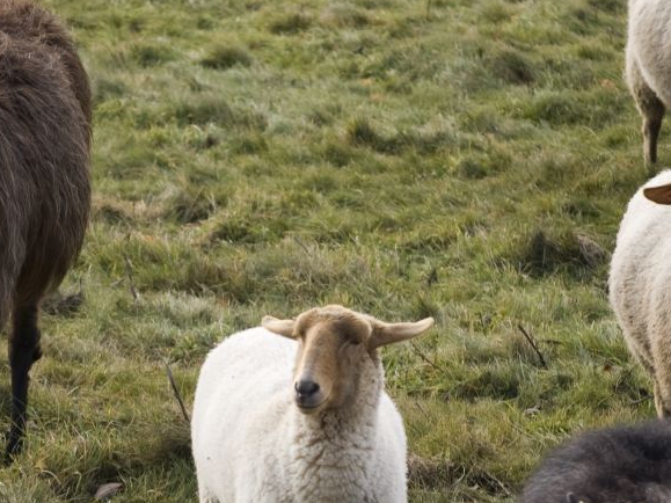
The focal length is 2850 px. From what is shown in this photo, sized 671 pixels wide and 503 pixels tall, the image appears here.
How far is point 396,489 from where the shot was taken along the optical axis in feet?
31.3

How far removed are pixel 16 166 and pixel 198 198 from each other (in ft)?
20.6

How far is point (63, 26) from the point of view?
16.1 metres

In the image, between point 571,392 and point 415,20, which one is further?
point 415,20

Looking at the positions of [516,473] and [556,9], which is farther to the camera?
[556,9]

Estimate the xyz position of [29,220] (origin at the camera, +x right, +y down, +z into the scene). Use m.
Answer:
(-1.45, -0.15, 13.52)

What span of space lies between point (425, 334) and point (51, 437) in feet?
10.3

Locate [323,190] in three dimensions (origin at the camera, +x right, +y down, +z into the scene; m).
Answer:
(-0.08, -0.43, 19.99)

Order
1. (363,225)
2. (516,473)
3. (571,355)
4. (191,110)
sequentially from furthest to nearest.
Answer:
(191,110), (363,225), (571,355), (516,473)

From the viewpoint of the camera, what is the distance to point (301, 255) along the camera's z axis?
17.4 meters

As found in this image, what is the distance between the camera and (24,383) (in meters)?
14.3

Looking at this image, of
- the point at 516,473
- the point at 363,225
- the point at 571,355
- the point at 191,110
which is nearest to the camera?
the point at 516,473

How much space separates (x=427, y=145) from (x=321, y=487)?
12115mm

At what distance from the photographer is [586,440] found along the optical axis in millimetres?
9783

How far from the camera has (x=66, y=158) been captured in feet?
46.8

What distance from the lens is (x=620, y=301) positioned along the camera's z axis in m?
13.9

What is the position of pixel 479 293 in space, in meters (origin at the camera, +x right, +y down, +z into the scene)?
(0.85, 0.25, 16.94)

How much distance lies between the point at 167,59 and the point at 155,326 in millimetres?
8823

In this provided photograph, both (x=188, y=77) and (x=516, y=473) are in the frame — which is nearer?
(x=516, y=473)

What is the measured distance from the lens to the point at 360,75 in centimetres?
2389

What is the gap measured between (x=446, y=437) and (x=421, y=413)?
61 cm

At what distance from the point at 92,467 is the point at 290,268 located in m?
4.45

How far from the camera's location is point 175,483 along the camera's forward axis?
42.0 feet
